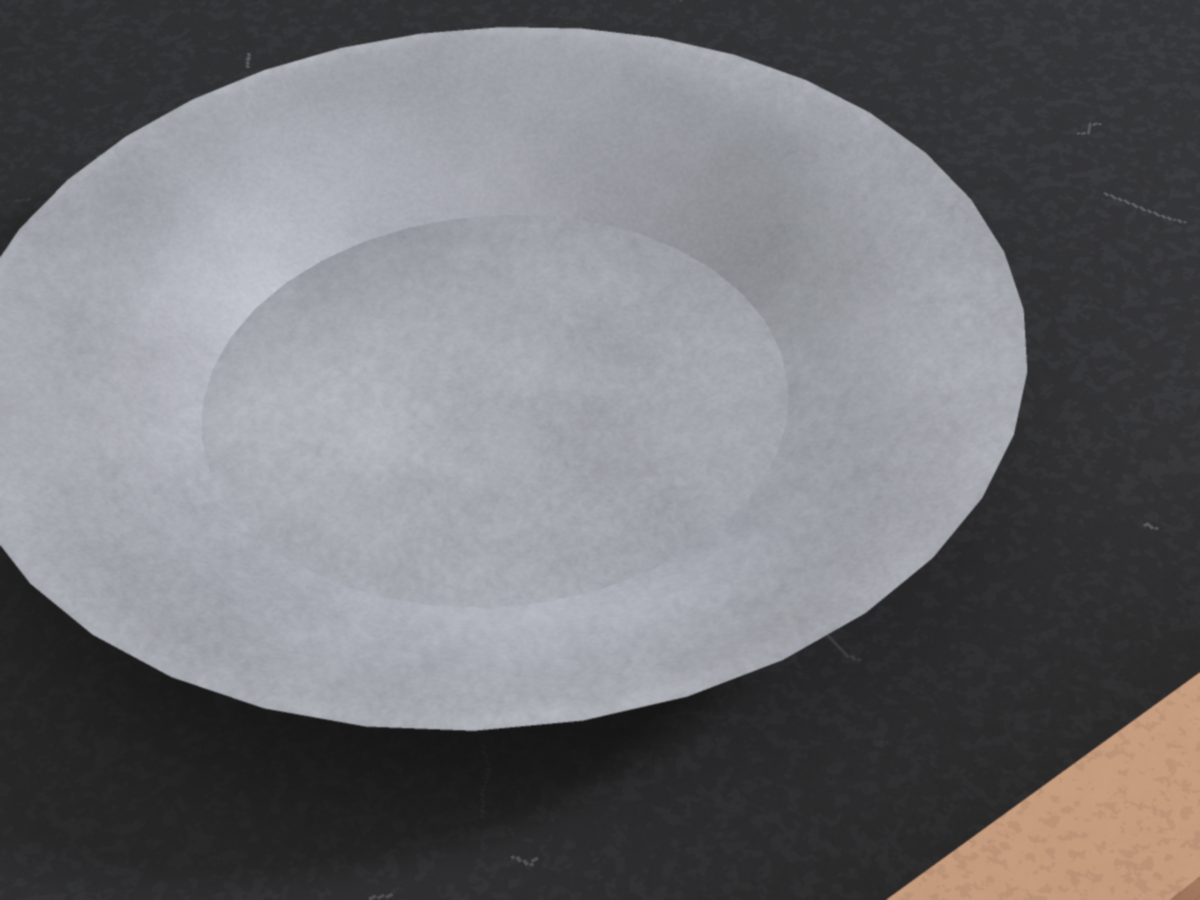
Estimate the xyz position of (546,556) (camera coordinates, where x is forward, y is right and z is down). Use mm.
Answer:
(390, -8, 16)

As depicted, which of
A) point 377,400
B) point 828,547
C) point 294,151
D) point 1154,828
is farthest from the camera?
point 294,151

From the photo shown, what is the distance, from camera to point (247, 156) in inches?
17.72

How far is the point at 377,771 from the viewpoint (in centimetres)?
36.6

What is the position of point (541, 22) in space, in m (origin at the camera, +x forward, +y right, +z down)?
(0.502, -0.011, -0.082)

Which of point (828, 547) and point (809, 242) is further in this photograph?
point (809, 242)

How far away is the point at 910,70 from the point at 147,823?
0.213 metres

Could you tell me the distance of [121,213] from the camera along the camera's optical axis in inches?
17.20

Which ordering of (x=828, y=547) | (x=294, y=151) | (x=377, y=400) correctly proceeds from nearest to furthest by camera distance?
1. (x=828, y=547)
2. (x=377, y=400)
3. (x=294, y=151)

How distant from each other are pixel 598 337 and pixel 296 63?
81mm

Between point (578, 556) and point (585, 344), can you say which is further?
point (585, 344)

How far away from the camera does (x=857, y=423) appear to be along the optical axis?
401 millimetres

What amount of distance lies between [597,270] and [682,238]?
0.016 meters

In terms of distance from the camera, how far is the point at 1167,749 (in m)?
0.208

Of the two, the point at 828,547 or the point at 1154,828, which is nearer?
the point at 1154,828

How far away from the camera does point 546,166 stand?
45.4cm

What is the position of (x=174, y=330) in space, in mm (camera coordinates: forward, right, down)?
(426, -69, -20)

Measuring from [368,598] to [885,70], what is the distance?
6.44 inches

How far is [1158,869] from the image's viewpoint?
0.654 feet

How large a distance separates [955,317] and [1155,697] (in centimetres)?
7.2

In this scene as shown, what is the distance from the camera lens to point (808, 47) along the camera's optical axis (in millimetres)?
493

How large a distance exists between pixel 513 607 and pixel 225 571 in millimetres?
43

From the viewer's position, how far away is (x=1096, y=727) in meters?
0.367
